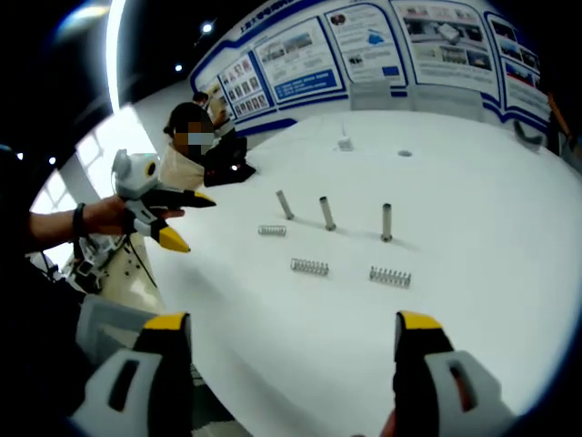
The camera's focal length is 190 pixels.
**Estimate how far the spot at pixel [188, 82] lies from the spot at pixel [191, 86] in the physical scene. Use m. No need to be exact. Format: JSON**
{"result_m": 0.17}

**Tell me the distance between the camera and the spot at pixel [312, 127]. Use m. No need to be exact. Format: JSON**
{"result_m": 0.83}

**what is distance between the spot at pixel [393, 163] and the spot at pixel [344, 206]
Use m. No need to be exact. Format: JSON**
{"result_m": 0.19}

